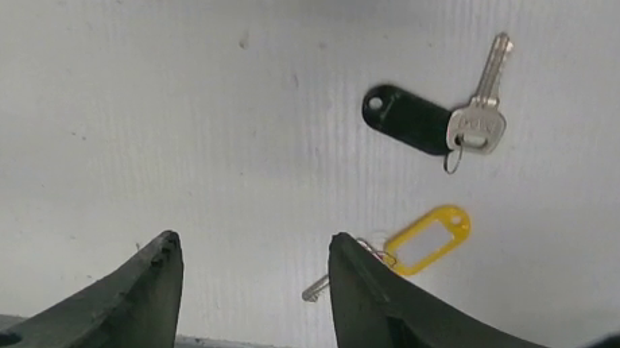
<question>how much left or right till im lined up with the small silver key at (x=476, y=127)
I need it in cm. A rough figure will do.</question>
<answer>From here, 10cm to the right.</answer>
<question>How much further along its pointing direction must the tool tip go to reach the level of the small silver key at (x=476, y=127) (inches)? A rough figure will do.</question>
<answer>3in along the approach axis.</answer>
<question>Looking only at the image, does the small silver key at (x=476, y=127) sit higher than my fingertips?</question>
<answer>Yes.</answer>
